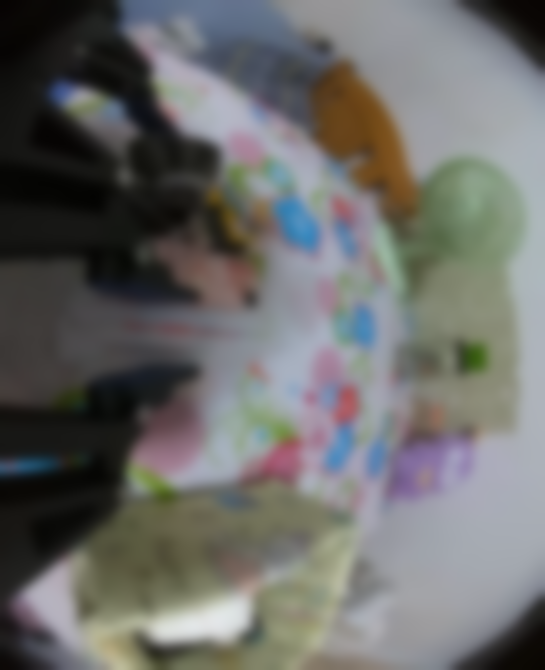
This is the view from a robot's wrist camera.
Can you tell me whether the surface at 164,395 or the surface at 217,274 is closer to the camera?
surface at 164,395
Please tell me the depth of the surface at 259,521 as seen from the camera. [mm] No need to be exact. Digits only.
116
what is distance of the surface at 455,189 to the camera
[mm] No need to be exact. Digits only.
286
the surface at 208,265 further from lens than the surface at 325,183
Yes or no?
No.
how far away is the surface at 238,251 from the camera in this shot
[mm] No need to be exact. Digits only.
194
